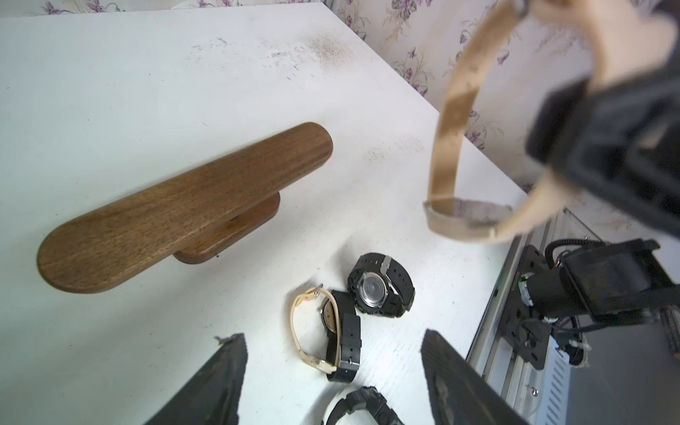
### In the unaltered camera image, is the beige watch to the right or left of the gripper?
right

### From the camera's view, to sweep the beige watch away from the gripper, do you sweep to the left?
no

